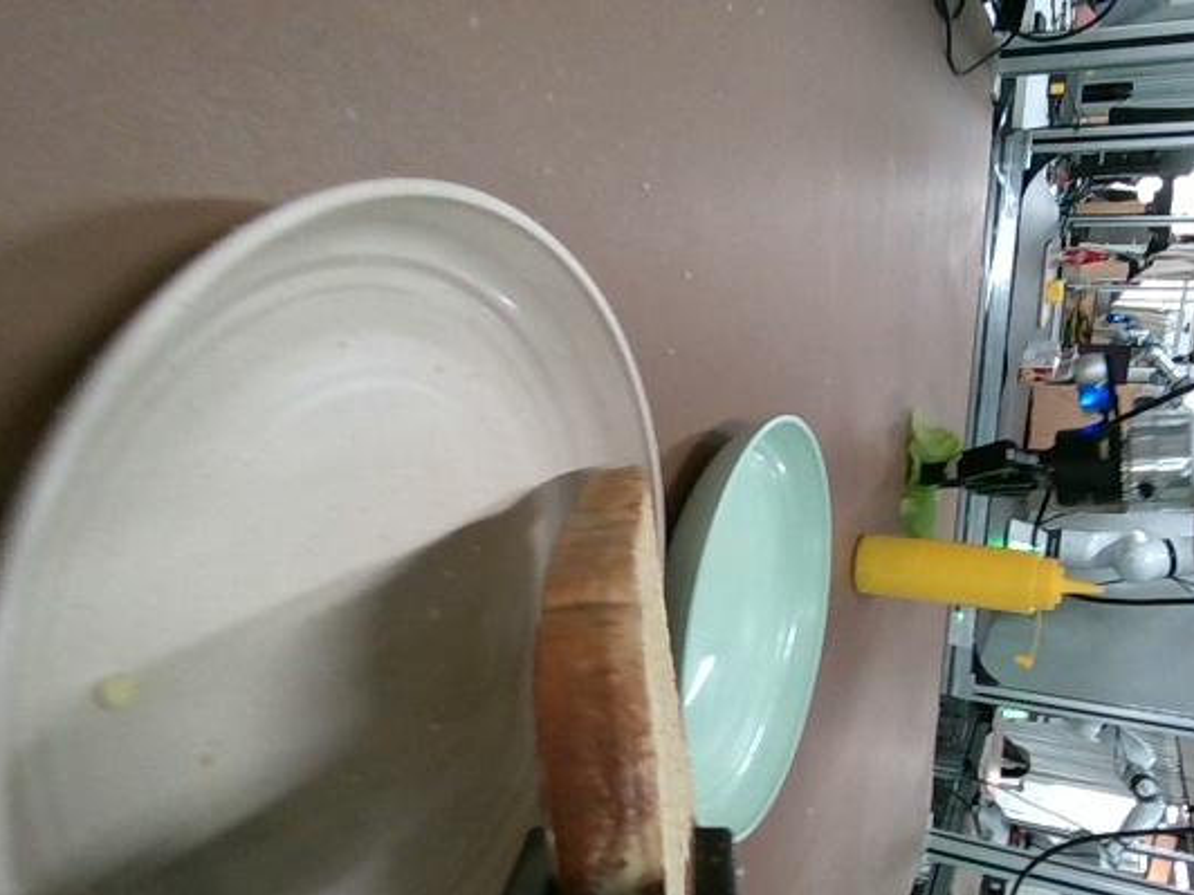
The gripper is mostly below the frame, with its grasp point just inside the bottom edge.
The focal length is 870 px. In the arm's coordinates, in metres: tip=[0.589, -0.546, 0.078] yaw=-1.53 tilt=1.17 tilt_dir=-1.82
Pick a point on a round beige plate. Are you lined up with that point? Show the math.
Round beige plate: at (252, 561)
Going straight down, the gripper lands at: (333, 786)
Gap right in the image ≈ -0.009 m
Gap up in the image ≈ 0.056 m
Image right, in the arm's axes = (cos(yaw), sin(yaw)) = (cos(-1.53), sin(-1.53)) = (0.041, -0.999)
Image up, in the arm's axes = (-sin(yaw), cos(yaw)) = (0.999, 0.041)
Move = gap right × image right + gap up × image up = -0.009 × (0.041, -0.999) + 0.056 × (0.999, 0.041) = (0.056, 0.011) m
Goal = tip + move = (0.589, -0.546) + (0.056, 0.011) = (0.645, -0.535) m
Distance to move = √(0.056² + 0.011²) = 0.057 m
Lined up (within 0.02 m)? 0.057 ≥ 0.02, so no
